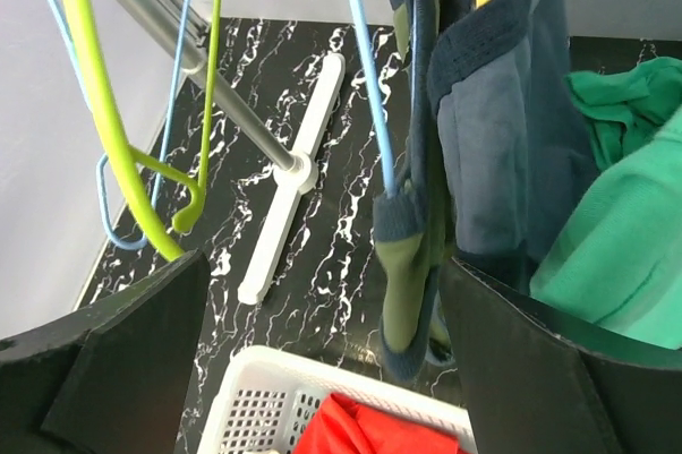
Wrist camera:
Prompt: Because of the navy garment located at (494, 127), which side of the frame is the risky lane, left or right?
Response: right

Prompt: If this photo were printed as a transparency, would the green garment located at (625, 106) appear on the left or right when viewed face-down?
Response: left

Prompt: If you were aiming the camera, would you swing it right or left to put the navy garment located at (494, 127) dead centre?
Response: right

